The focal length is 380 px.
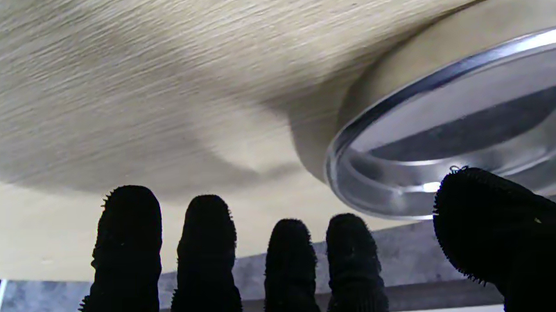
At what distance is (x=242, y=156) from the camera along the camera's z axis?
179mm

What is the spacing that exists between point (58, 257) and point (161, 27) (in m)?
0.308

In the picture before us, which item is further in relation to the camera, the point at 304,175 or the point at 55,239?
the point at 55,239

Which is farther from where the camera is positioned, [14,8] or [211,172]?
[211,172]

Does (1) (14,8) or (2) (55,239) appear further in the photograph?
(2) (55,239)

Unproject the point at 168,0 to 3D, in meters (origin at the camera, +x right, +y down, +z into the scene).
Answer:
(-0.025, -0.036, 0.091)

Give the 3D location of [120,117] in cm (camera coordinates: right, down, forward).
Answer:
(-5.4, -1.3, 13.6)

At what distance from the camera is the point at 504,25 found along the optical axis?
0.299ft

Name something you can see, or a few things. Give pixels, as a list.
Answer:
- round silver tray (527, 106)

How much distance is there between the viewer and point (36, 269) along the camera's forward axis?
1.196 feet

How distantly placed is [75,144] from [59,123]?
0.65 inches

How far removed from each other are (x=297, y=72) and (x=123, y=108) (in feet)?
0.194

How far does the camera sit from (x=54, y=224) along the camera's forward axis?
0.244m

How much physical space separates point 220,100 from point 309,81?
3.1cm

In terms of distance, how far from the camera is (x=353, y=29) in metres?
0.105

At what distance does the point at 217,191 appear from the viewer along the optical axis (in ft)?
0.719

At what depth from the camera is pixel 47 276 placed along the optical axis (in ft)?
1.313

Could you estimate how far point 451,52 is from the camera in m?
0.097
